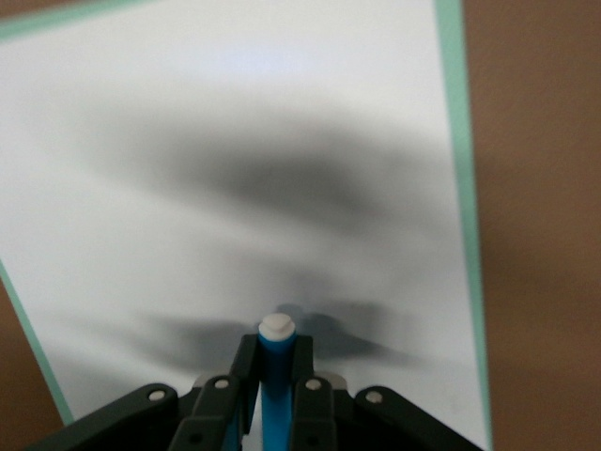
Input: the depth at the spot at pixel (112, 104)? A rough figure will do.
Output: approximately 15 cm
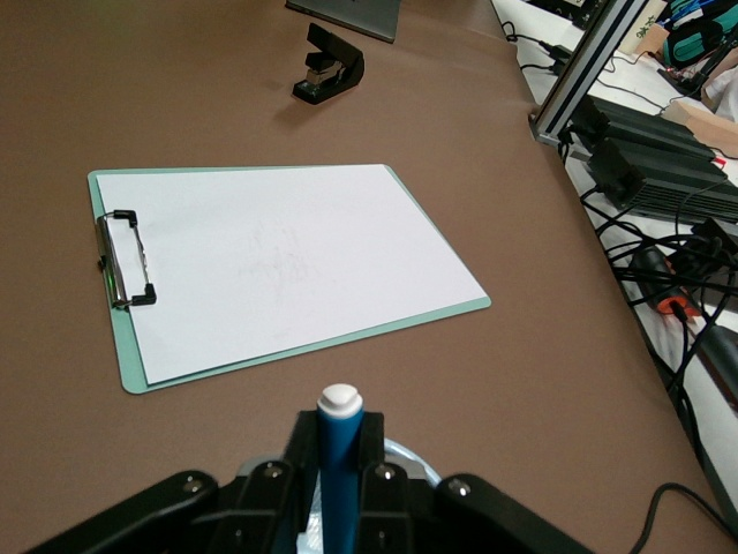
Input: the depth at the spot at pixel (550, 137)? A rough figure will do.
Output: approximately 75 cm
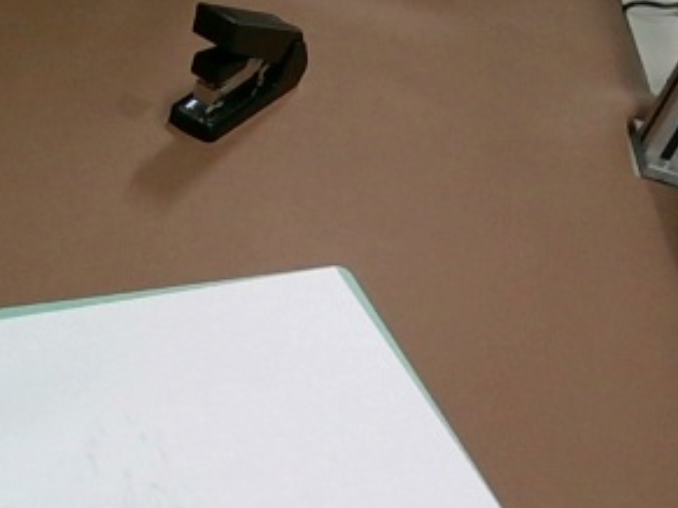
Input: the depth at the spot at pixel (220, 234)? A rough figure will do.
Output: approximately 57 cm
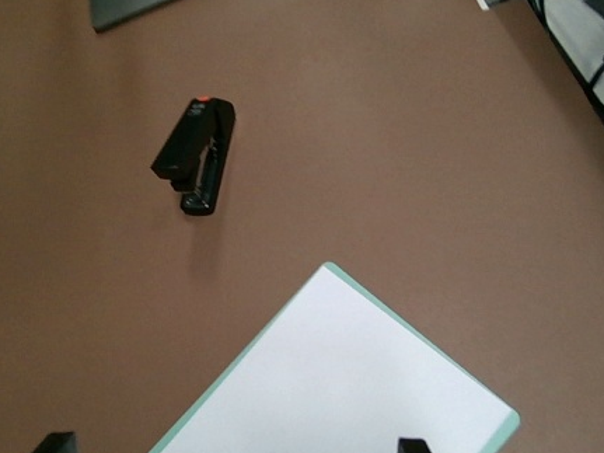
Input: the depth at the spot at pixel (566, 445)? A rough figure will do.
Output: approximately 43 cm
